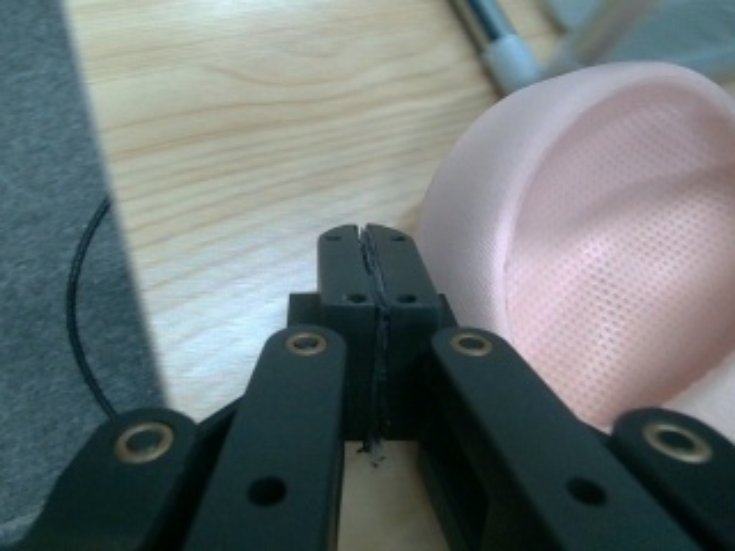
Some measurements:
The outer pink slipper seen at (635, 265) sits 5.4in from the camera.
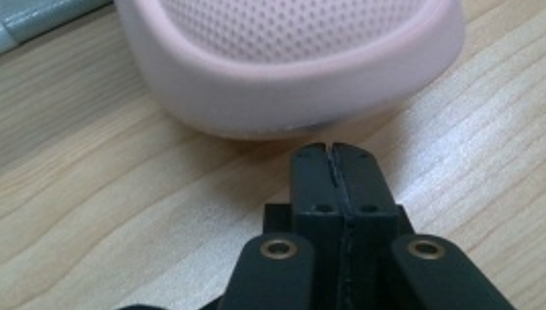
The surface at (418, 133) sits 5.4in from the camera.
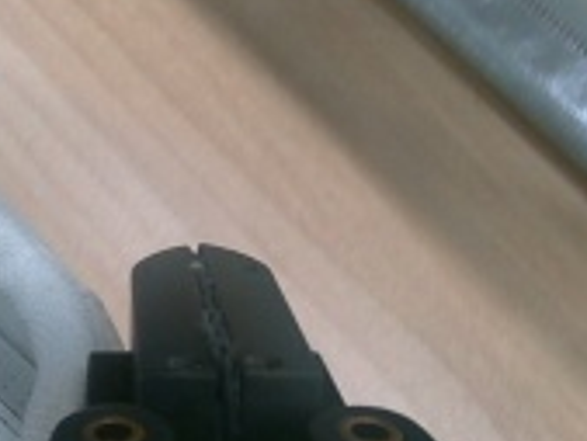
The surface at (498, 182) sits 8.6in from the camera.
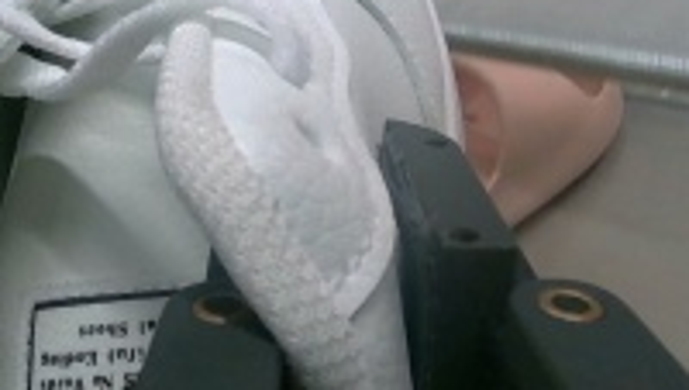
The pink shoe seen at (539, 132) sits 17.0in from the camera.
